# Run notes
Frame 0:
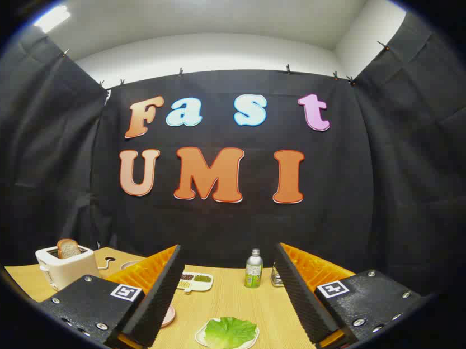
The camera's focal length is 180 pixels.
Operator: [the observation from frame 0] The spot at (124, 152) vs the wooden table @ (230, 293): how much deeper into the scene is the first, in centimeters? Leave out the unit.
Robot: 54.3
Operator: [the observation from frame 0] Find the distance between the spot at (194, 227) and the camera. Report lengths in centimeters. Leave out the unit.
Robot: 92.0
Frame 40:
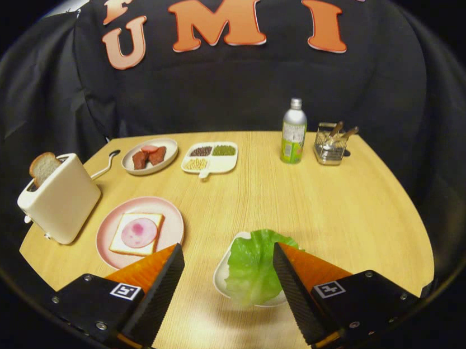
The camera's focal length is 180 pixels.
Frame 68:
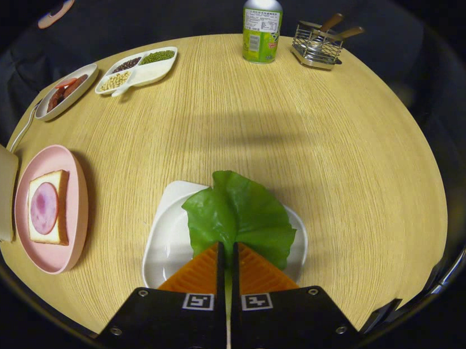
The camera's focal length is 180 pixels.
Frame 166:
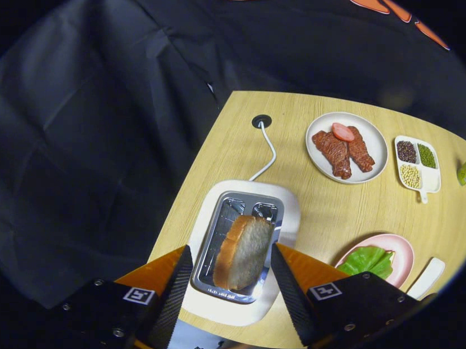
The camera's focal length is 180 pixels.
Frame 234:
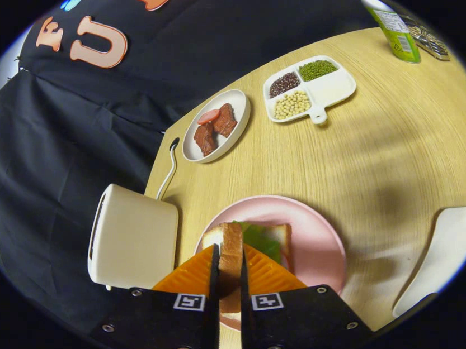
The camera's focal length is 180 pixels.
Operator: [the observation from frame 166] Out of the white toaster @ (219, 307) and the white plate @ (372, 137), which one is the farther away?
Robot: white plate
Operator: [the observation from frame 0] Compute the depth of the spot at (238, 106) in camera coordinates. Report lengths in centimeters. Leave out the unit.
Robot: 100.0
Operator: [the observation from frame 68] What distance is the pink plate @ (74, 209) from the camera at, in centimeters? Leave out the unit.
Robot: 14.1
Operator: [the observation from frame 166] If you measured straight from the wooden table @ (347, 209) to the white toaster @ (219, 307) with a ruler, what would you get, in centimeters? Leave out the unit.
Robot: 31.6
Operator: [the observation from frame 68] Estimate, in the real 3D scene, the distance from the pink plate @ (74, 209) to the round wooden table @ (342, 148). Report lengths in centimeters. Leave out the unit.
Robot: 32.6
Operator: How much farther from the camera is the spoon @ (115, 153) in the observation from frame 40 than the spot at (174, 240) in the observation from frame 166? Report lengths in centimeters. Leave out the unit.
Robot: 24.7
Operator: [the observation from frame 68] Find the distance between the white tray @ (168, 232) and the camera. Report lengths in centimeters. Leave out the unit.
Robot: 16.2
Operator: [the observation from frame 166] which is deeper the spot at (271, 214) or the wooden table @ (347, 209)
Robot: wooden table @ (347, 209)
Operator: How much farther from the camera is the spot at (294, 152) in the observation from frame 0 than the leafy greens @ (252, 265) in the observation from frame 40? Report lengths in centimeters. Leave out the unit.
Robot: 71.8
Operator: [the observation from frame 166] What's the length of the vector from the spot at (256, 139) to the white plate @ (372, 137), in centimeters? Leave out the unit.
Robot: 31.9
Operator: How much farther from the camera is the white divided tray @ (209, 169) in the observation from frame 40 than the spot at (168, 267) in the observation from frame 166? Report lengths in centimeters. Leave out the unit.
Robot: 38.8
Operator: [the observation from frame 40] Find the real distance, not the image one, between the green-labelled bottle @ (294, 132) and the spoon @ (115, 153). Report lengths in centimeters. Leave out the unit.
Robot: 69.8
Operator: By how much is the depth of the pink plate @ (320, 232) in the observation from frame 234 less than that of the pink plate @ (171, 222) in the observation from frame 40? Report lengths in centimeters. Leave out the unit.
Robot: 19.1
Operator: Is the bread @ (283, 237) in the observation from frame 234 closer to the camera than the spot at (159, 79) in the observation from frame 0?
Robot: yes
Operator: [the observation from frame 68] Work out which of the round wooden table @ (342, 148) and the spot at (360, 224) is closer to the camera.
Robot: spot at (360, 224)
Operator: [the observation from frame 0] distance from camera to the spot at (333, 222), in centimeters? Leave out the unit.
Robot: 81.4
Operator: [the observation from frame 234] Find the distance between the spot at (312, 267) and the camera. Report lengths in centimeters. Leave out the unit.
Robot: 14.7
